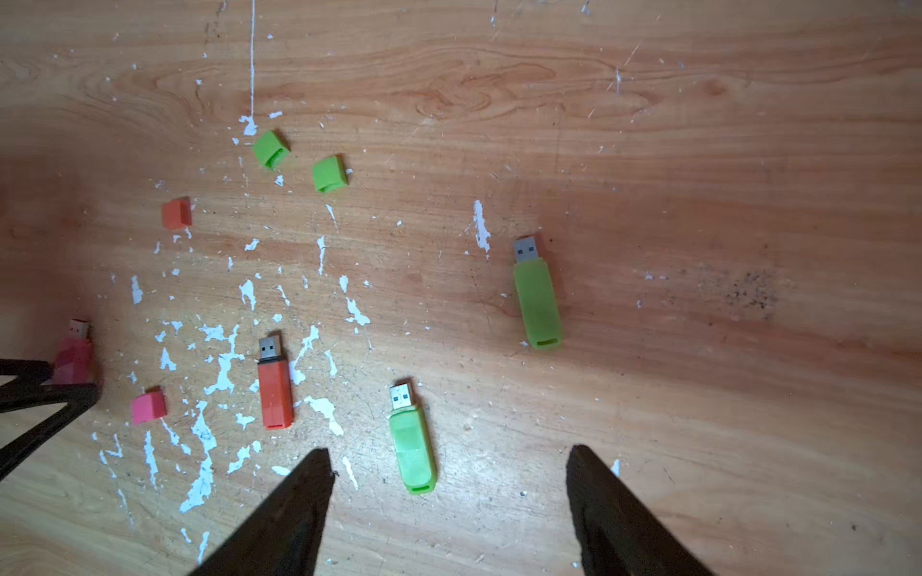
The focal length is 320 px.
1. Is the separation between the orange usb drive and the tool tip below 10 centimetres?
No.
